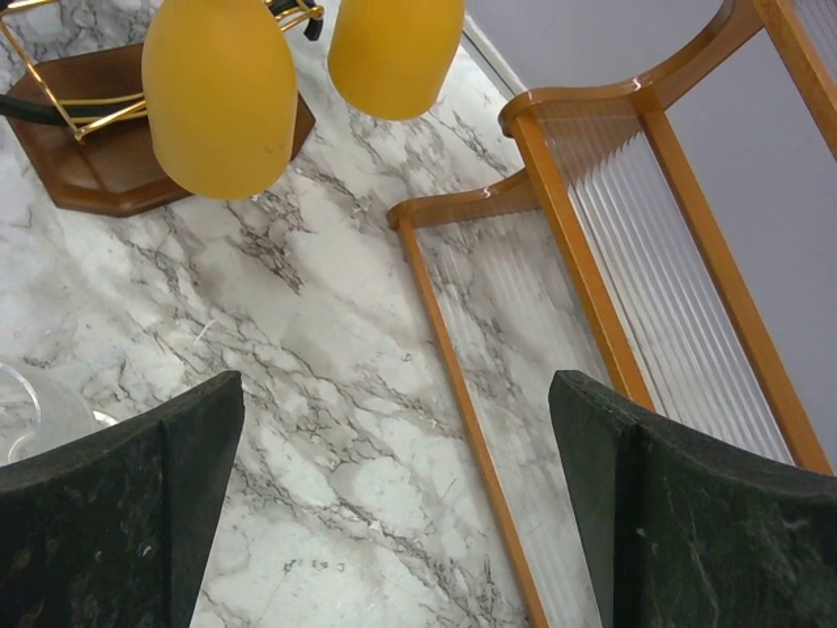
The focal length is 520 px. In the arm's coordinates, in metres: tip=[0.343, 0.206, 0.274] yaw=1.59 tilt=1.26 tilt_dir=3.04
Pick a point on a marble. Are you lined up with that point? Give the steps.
Marble: at (358, 522)
Going straight down, the gripper lands at: (286, 460)
Offset right in the picture ≈ 0.056 m
Offset up in the picture ≈ -0.043 m
Picture right, in the arm's axes = (cos(yaw), sin(yaw)) = (cos(1.59), sin(1.59)) = (-0.019, 1.000)
Picture up, in the arm's axes = (-sin(yaw), cos(yaw)) = (-1.000, -0.019)
Move = offset right * picture right + offset up * picture up = 0.056 * (-0.019, 1.000) + (-0.043) * (-1.000, -0.019) = (0.042, 0.057) m
Goal = tip + move = (0.343, 0.206) + (0.042, 0.057) = (0.385, 0.263) m
Length of the move = sqrt(0.042^2 + 0.057^2) = 0.071 m
Lined up (within 0.02 m)? 0.071 >= 0.02, so no
